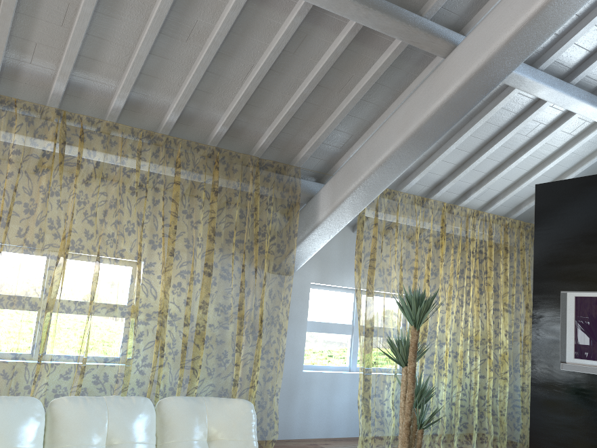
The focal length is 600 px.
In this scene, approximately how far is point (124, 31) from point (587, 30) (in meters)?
3.49

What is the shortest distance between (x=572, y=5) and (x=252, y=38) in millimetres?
2133

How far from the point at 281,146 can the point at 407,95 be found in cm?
120

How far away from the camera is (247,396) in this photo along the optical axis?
9.84 m

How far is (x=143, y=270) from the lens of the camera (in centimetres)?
1015

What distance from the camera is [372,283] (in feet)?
54.4

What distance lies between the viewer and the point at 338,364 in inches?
265

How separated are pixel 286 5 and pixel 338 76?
0.84 meters

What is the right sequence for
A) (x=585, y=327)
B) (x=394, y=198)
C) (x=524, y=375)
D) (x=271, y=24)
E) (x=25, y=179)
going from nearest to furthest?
(x=271, y=24) < (x=585, y=327) < (x=25, y=179) < (x=394, y=198) < (x=524, y=375)

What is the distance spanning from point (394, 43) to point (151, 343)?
700 cm

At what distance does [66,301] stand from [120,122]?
5718 millimetres

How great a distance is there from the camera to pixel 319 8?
13.7ft

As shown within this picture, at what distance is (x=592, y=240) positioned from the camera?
15.9ft

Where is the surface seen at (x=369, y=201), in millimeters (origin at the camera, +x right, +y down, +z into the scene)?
(628, -199, 5311)

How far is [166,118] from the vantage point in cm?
479

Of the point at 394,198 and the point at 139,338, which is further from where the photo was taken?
the point at 394,198

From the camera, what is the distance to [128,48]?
422 centimetres

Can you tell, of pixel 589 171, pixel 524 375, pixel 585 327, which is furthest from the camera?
pixel 524 375

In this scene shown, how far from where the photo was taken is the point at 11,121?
9.65 m

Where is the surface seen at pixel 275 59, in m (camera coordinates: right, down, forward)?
(-0.17, -1.21, 4.42)

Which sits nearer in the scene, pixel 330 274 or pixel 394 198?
pixel 330 274

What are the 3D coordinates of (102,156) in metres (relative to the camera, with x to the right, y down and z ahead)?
(-3.22, -1.10, 9.93)

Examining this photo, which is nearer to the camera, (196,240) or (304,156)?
(304,156)
